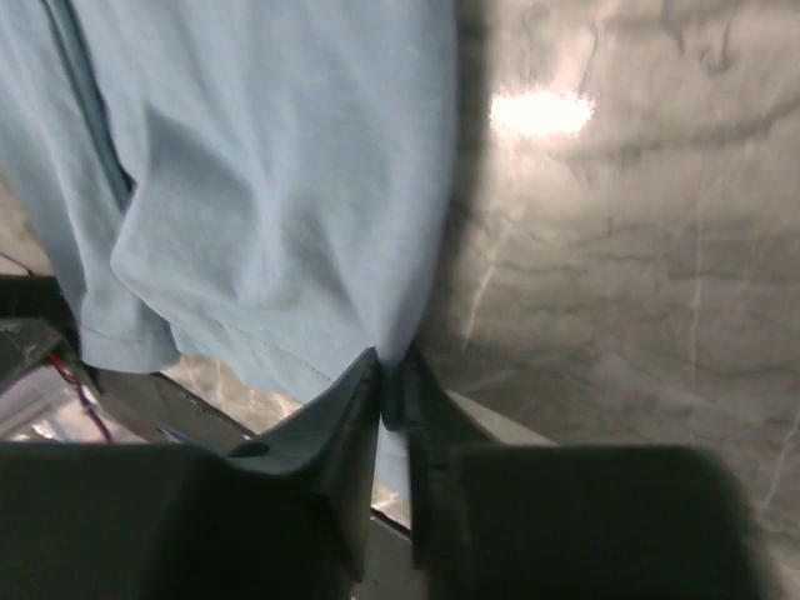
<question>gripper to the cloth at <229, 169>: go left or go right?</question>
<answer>left</answer>
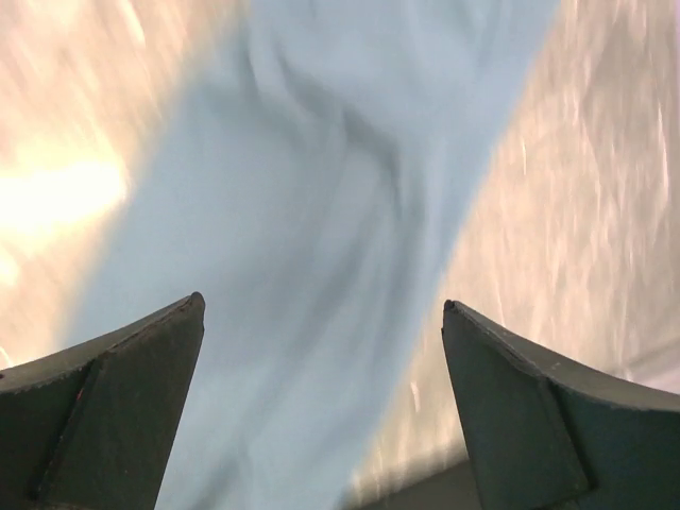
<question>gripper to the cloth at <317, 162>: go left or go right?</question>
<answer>left</answer>
